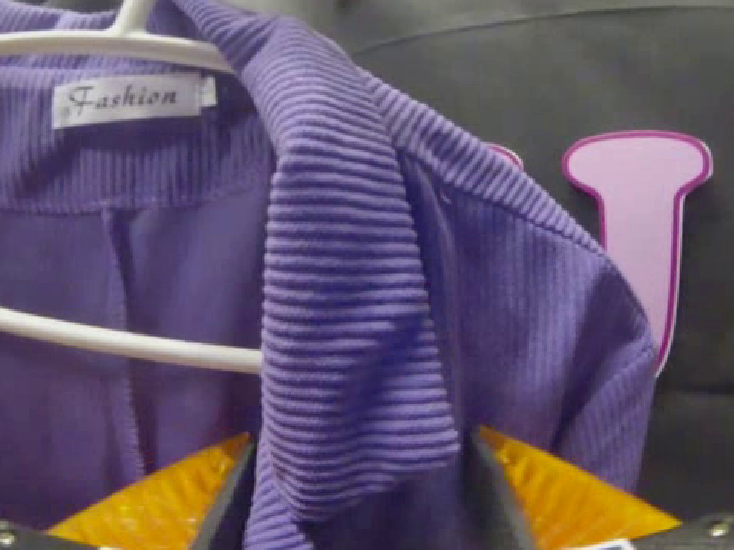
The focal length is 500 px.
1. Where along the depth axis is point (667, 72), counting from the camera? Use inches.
about 12.9 in
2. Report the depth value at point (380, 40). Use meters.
about 0.479 m
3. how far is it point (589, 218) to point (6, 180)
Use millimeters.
about 413 mm
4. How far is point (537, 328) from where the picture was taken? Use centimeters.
about 14.2 cm
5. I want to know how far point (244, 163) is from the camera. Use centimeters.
about 13.6 cm
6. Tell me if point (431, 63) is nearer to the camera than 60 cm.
yes
